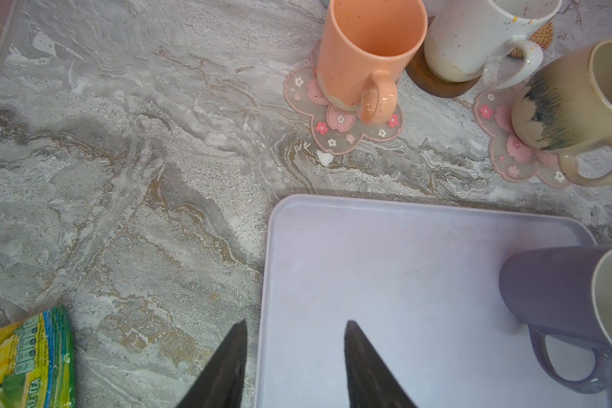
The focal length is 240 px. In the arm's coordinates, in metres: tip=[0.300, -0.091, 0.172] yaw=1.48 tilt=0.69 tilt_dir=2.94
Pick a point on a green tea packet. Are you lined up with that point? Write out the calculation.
Green tea packet: at (15, 365)
Where the gripper would land if it went straight down: (279, 286)
Gap right in the picture ≈ -0.222 m
Gap up in the picture ≈ -0.054 m
Picture right, in the arm's axes = (cos(yaw), sin(yaw)) = (cos(1.48), sin(1.48)) = (0.091, 0.996)
Picture up, in the arm's axes = (-sin(yaw), cos(yaw)) = (-0.996, 0.091)
Move = gap right × picture right + gap up × picture up = -0.222 × (0.091, 0.996) + (-0.054) × (-0.996, 0.091) = (0.034, -0.226) m
Goal = tip + move = (0.300, -0.091) + (0.034, -0.226) = (0.334, -0.317) m
Length of the move = √(0.034² + (-0.226)²) = 0.229 m
Lined up (within 0.02 m)? 0.229 ≥ 0.02, so no
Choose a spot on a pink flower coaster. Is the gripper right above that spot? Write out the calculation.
Pink flower coaster: at (341, 134)
Where the gripper would land if it went straight down: (279, 286)
Gap right in the picture ≈ 0.074 m
Gap up in the picture ≈ 0.164 m
Picture right, in the arm's axes = (cos(yaw), sin(yaw)) = (cos(1.48), sin(1.48)) = (0.091, 0.996)
Picture up, in the arm's axes = (-sin(yaw), cos(yaw)) = (-0.996, 0.091)
Move = gap right × picture right + gap up × picture up = 0.074 × (0.091, 0.996) + 0.164 × (-0.996, 0.091) = (-0.157, 0.089) m
Goal = tip + move = (0.300, -0.091) + (-0.157, 0.089) = (0.143, -0.002) m
Length of the move = √((-0.157)² + 0.089²) = 0.180 m
Lined up (within 0.02 m)? 0.180 ≥ 0.02, so no
